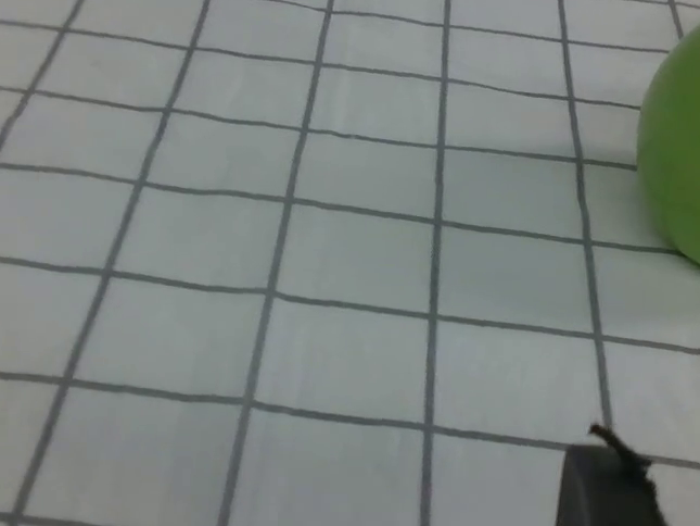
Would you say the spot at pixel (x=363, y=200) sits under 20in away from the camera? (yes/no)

yes

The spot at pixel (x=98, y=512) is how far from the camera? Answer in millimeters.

It's about 229mm away.

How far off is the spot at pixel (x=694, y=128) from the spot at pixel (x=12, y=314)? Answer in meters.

I'd say 0.194m.

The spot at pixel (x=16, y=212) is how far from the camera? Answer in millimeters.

Depth: 294mm.

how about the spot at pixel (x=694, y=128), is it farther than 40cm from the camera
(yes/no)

no

